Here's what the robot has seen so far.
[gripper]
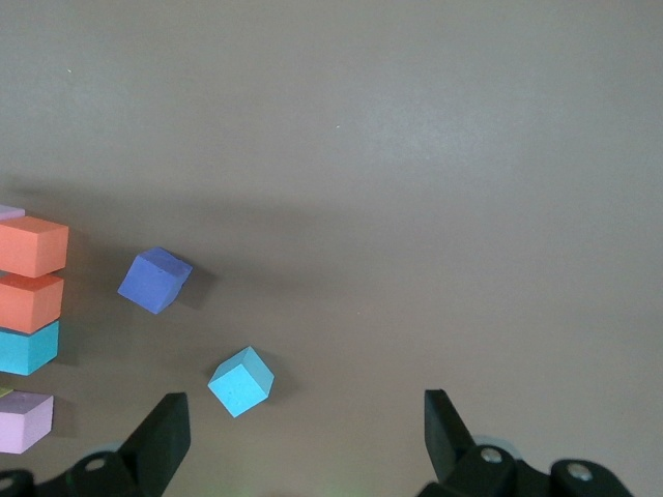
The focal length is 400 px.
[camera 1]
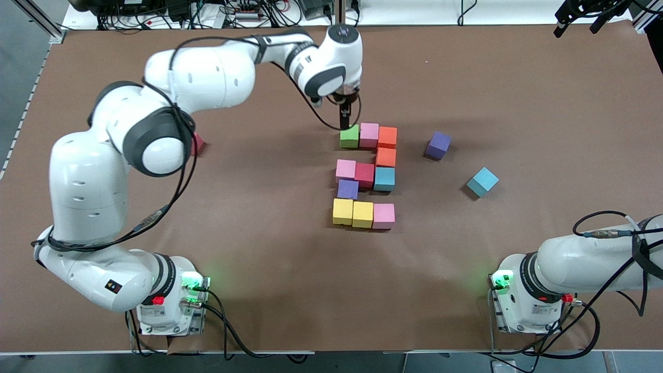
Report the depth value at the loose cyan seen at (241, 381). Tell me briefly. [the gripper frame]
54.0 cm or so.
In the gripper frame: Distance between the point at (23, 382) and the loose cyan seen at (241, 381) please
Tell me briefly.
It's about 37.0 cm.
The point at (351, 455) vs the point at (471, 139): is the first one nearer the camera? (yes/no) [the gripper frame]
No.
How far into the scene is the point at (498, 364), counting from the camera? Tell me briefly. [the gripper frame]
It's roughly 58.1 cm from the lens.
